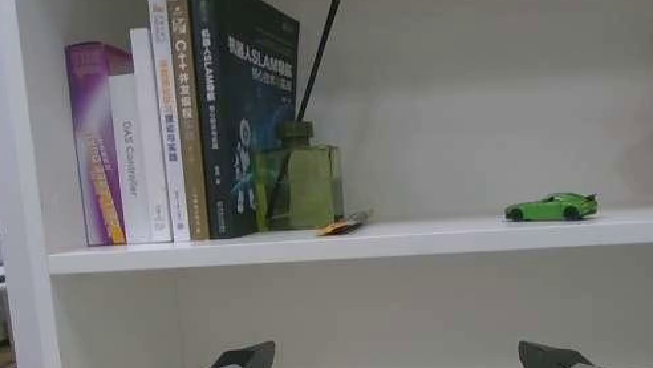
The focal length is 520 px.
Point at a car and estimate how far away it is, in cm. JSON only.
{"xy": [552, 207], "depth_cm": 46.9}
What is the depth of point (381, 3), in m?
0.66
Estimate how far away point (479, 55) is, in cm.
65.2
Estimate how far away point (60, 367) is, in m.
0.49
